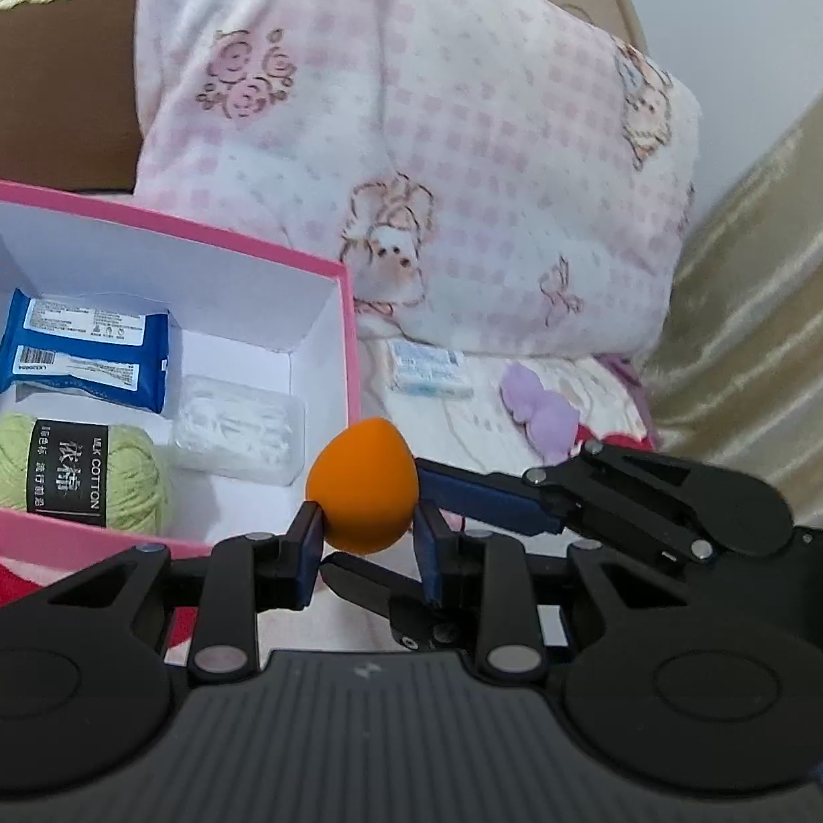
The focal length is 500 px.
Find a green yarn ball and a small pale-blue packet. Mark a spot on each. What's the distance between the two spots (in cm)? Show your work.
Green yarn ball: pixel (67, 480), depth: about 21.2 cm
Small pale-blue packet: pixel (431, 370), depth: about 44.0 cm
Gap in the image plane: about 21.5 cm
Depth gap = 44.0 - 21.2 = 22.8 cm
Straight-line distance = sqrt(gap in the image plane^2 + depth gap^2) = sqrt(21.5^2 + 22.8^2) = 31.3 cm
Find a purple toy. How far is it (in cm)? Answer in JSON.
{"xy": [540, 413], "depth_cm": 46.2}
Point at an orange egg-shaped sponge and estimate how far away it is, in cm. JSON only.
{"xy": [362, 494], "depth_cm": 14.9}
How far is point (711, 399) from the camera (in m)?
0.793
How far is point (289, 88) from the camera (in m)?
0.316
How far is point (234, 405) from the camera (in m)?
0.331
